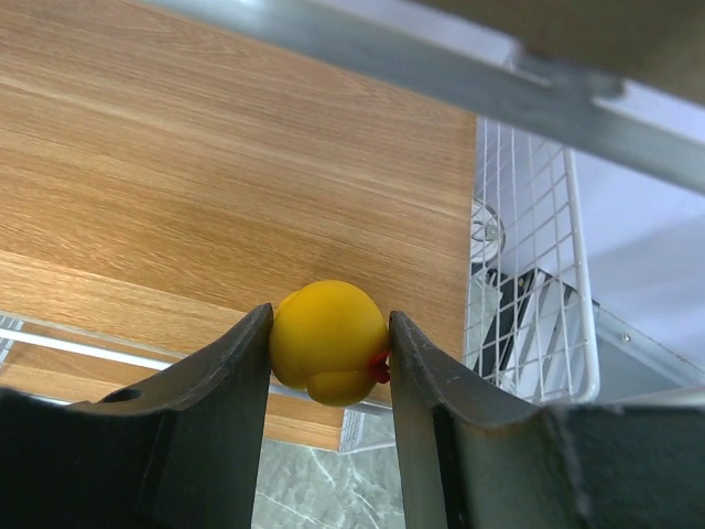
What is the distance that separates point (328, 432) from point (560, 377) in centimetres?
27.4

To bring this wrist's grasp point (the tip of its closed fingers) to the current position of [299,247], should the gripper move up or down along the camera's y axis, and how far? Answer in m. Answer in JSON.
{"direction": "up", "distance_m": 0.026}

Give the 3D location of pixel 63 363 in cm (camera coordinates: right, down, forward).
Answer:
(-24.3, 8.1, 36.1)

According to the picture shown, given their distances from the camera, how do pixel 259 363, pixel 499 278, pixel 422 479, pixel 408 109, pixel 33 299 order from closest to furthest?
pixel 422 479
pixel 259 363
pixel 33 299
pixel 408 109
pixel 499 278

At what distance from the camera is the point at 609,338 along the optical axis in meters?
0.518

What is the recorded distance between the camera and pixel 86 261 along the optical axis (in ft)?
0.550

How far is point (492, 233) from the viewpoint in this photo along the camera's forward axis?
0.405m

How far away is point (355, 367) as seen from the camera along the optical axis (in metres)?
0.134

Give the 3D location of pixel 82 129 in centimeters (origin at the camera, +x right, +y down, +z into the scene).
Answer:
(-12.0, -6.2, 19.1)

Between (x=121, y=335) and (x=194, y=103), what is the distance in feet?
0.388

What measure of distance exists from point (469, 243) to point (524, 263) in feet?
1.146

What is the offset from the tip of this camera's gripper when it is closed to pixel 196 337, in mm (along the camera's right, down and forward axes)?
(-54, 9, 17)

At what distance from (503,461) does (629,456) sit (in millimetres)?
20

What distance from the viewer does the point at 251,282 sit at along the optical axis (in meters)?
0.180

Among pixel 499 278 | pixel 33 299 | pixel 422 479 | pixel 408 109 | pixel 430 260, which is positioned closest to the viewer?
pixel 422 479

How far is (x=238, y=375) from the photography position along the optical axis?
0.099m

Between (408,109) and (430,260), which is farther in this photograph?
(408,109)

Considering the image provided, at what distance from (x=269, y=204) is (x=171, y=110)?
0.068m

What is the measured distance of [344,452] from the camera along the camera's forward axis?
1.267 ft

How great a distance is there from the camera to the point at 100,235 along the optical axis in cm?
17.3

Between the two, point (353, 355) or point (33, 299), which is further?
point (33, 299)

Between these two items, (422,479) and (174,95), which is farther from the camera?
(174,95)

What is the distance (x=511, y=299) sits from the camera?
1.703 feet

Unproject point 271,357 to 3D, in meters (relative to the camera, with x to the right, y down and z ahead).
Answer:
(-0.025, 0.028, 0.136)

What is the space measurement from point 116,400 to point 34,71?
7.88 inches

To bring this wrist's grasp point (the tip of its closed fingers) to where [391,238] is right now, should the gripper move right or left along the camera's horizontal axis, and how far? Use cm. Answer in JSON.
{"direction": "right", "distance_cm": 2.5}

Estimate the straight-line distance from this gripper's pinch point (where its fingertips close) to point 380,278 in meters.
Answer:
0.051
